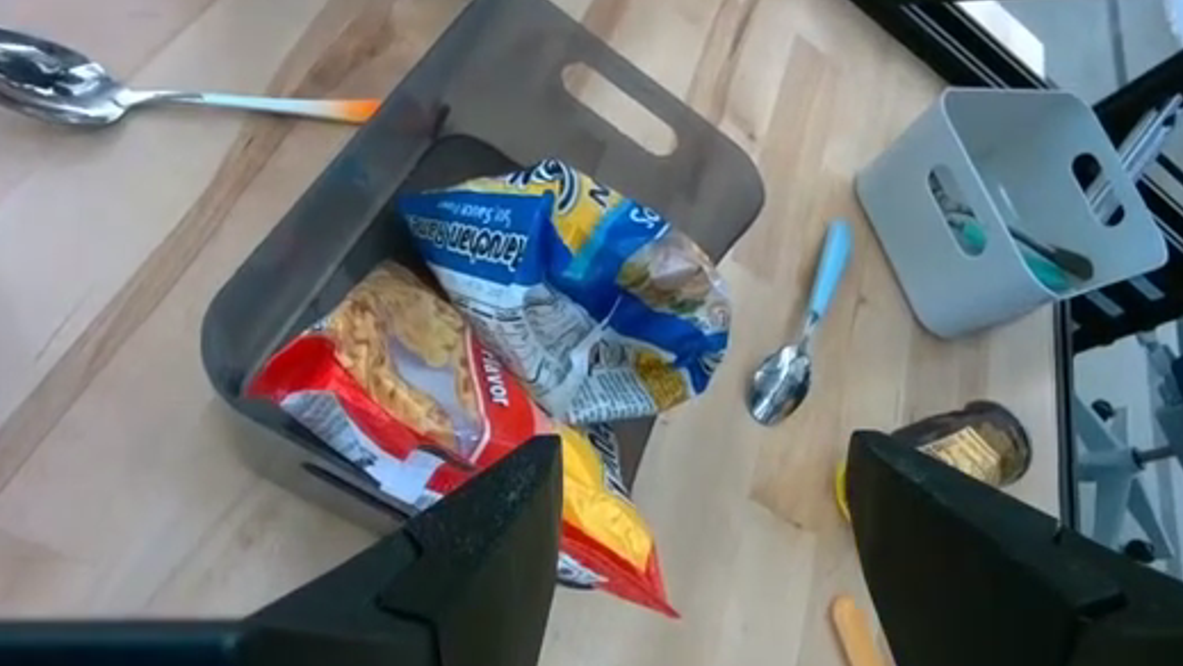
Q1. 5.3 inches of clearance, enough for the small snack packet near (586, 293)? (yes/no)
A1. Yes

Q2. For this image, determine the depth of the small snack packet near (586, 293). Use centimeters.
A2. 22.1

